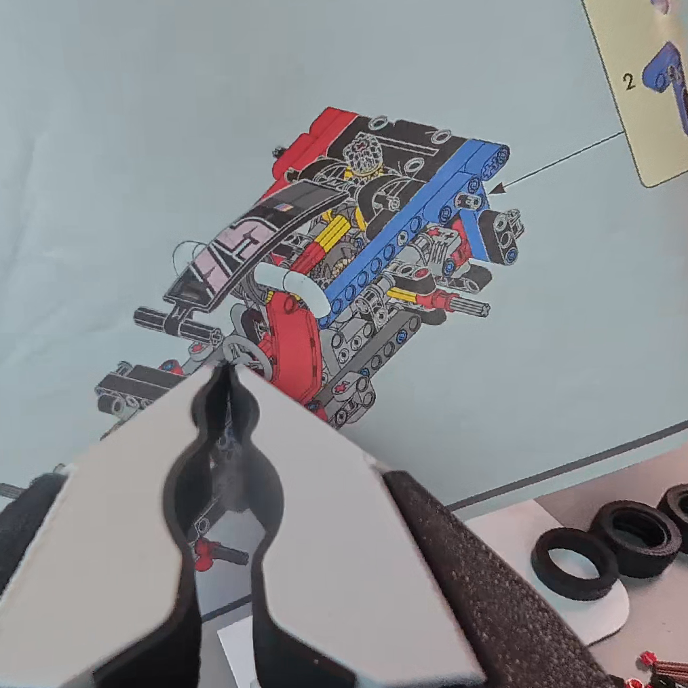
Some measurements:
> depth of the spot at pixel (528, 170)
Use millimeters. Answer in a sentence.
The photo places the spot at pixel (528, 170) at a depth of 160mm.
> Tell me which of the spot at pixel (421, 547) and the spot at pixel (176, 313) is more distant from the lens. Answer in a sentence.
Checking the spot at pixel (421, 547) against the spot at pixel (176, 313), the farther from the camera turns out to be the spot at pixel (176, 313).
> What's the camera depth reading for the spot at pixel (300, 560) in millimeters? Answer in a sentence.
From the viewpoint of this photo, the spot at pixel (300, 560) is 76mm away.
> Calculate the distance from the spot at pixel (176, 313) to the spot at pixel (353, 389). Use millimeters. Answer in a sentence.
The Euclidean distance from the spot at pixel (176, 313) to the spot at pixel (353, 389) measures 51mm.
